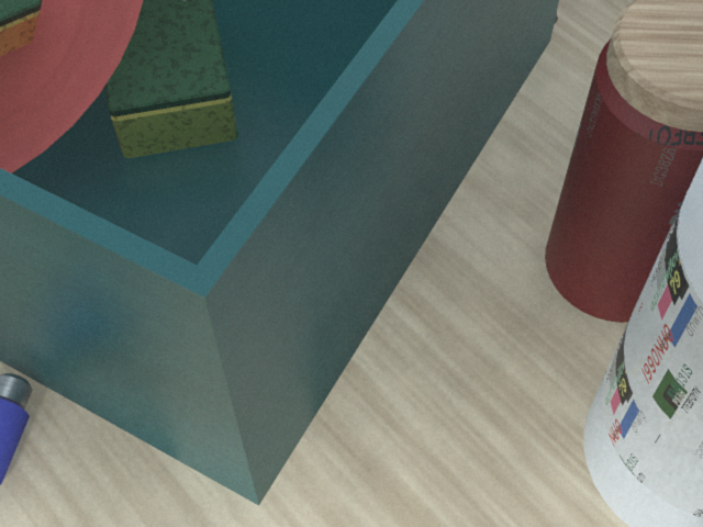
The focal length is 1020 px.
200 millimeters — is the jar at [643, 144] closer than that to the camera? Reply YES or NO. Answer: NO.
How much distance separates the camera from the point at [349, 385]? Answer: Approx. 449 millimeters.
Between the point at [689, 46] and the point at [471, 186], which is nearer the lens? Answer: The point at [689, 46].
Q: distance between the point at [689, 46] and the jar at [643, 144]? Answer: Approx. 36 millimeters.
How much distance separates the camera from the point at [272, 46]? Answer: Approx. 554 millimeters.
How far does the camera sit from the point at [285, 407]? Answer: Approx. 393 millimeters.
Which is nearer in depth, the point at [637, 235] or the point at [90, 27]? Answer: The point at [637, 235].
